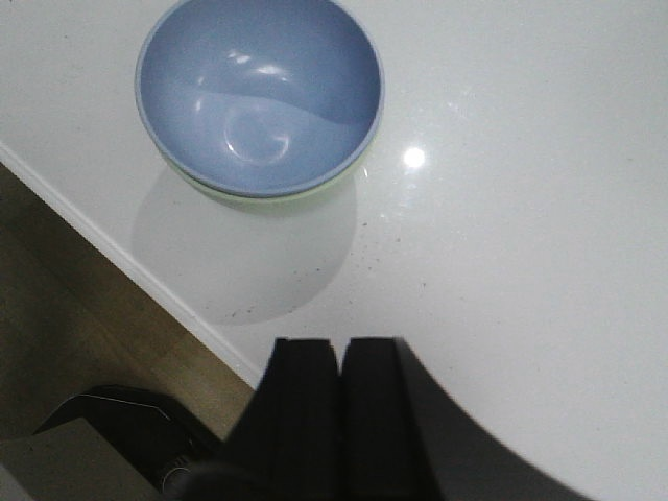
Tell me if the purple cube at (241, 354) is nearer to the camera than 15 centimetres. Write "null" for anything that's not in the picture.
null

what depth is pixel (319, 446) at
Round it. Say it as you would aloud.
Eight centimetres.

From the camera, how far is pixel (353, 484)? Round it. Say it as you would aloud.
Eight centimetres.

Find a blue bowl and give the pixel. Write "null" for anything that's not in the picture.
(259, 94)

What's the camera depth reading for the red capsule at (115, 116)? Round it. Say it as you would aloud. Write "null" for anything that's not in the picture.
null

